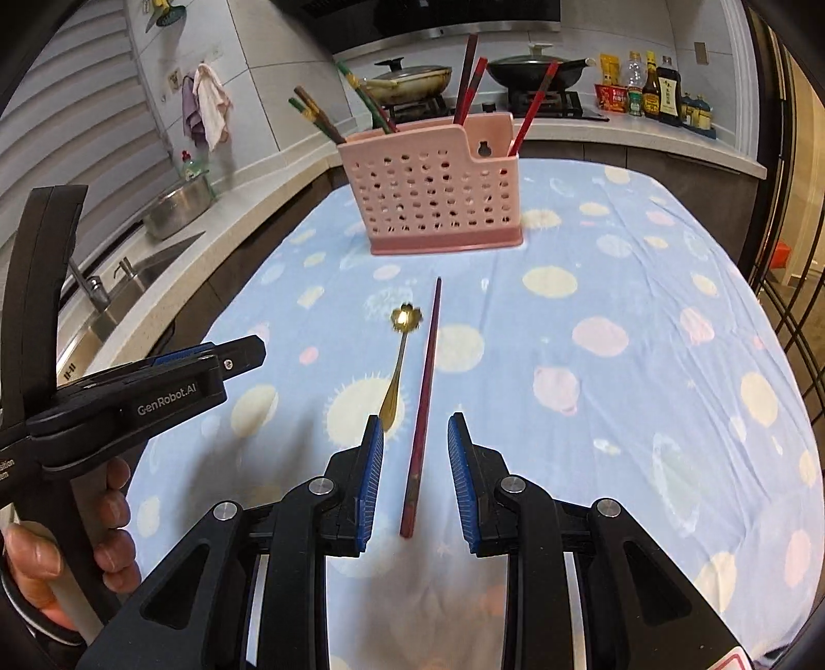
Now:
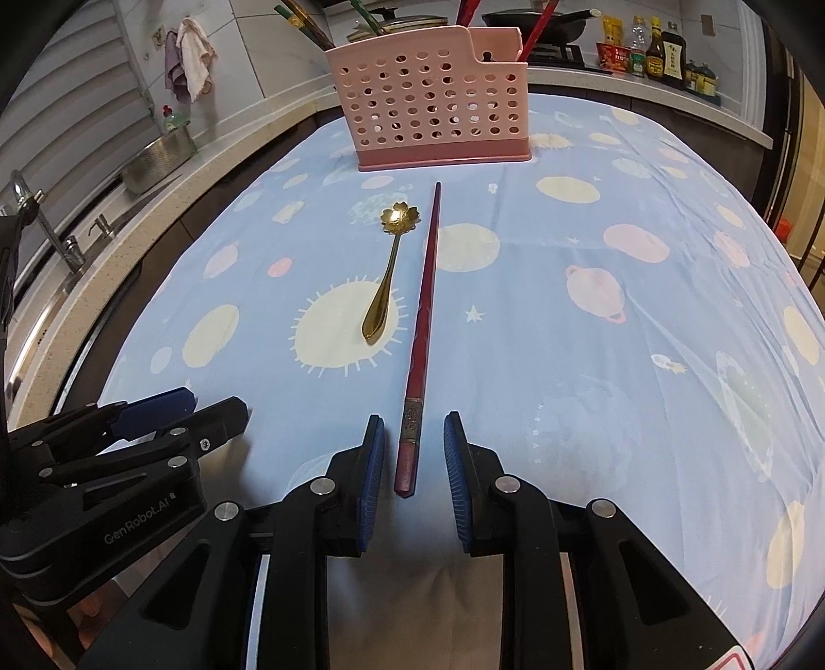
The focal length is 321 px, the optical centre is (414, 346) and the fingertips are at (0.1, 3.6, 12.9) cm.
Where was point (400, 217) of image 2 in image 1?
[407, 319]
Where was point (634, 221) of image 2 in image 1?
[603, 313]
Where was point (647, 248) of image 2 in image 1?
[609, 341]
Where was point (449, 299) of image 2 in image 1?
[442, 397]
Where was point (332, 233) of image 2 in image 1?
[351, 326]
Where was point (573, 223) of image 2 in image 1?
[549, 321]
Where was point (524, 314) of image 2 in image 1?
[496, 411]
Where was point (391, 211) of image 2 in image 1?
[398, 311]
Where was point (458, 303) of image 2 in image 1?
[449, 400]
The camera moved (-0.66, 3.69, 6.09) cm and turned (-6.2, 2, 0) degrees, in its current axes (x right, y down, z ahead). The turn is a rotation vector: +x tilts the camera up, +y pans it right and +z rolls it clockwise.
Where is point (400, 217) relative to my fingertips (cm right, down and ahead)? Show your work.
Match in image 1: (407, 319)
Lens distortion: too large to triangulate
Depth ≈ 21.1 cm
Right of the camera ≈ -1.0 cm
Down from the camera ≈ -9.0 cm
Offset = (right, down, depth) − fingertips = (-1.0, -9.0, 21.1) − (0.1, 3.6, 12.9) = (-1.1, -12.6, 8.2) cm
Between the fingers? no
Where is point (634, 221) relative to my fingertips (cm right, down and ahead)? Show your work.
Match in image 1: (603, 313)
Lens distortion: too large to triangulate
Depth ≈ 18.3 cm
Right of the camera ≈ 16.3 cm
Down from the camera ≈ -9.3 cm
Offset = (right, down, depth) − fingertips = (16.3, -9.3, 18.3) − (0.1, 3.6, 12.9) = (16.2, -12.9, 5.4) cm
Between the fingers? no
